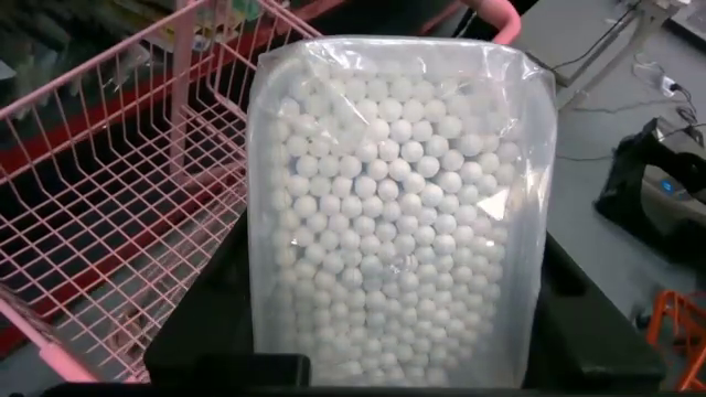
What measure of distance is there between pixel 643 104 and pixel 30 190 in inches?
117.07

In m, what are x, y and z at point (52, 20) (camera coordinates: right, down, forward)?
(-0.554, -0.332, 0.681)

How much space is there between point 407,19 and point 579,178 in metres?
1.112

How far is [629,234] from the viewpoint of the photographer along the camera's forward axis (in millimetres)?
1624

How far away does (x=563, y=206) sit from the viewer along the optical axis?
159.7cm

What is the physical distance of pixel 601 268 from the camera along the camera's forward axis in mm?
1493

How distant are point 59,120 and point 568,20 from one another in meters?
2.885

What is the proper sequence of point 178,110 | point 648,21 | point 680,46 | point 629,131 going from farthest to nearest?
1. point 680,46
2. point 629,131
3. point 648,21
4. point 178,110

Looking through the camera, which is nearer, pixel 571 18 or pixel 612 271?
pixel 612 271

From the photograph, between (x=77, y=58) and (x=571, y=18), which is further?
(x=571, y=18)

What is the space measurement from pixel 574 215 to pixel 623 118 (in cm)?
97.9

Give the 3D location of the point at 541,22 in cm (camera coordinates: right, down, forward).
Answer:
(121.9, -111.2, 229.2)

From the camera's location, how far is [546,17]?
235.0cm

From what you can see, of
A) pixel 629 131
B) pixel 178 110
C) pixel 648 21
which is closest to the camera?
pixel 178 110

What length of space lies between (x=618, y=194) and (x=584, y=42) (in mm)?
1376

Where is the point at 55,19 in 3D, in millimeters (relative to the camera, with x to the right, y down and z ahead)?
(-550, -335, 684)

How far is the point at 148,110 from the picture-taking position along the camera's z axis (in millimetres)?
763

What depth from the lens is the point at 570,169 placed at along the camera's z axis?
5.711 feet

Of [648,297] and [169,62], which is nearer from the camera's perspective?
[169,62]

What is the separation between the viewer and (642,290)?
1498mm

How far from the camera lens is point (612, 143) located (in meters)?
1.957

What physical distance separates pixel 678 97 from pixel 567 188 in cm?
156.6

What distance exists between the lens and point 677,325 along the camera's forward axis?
1273 millimetres
